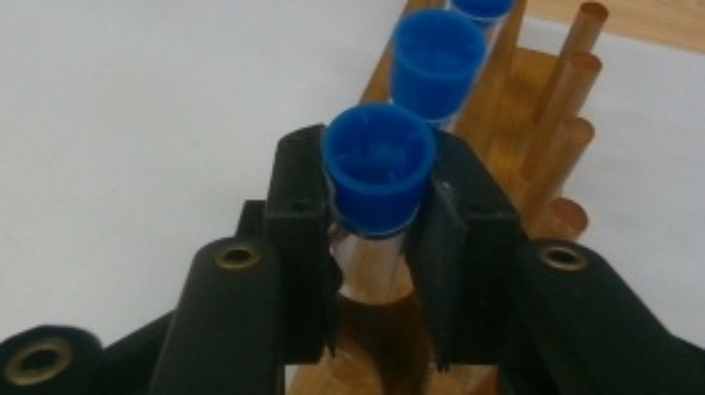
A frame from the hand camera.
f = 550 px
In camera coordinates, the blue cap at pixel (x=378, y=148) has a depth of 87 millimetres.
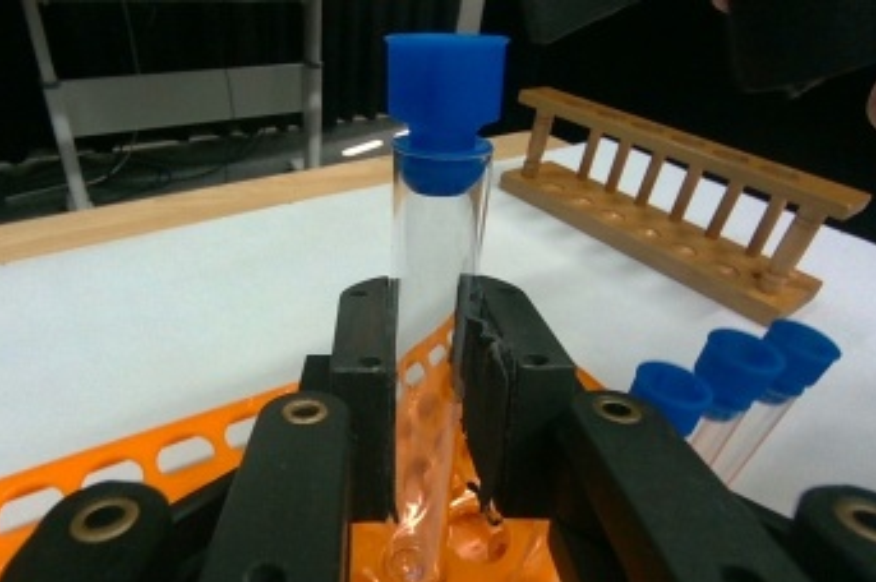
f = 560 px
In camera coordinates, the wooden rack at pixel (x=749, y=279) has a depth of 370 millimetres.
